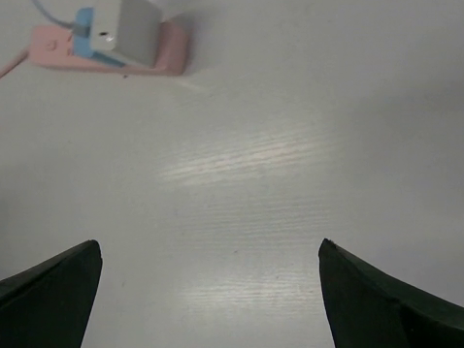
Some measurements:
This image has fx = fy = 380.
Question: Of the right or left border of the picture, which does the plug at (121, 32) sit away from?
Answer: right

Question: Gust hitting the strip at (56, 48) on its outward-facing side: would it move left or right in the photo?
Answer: right

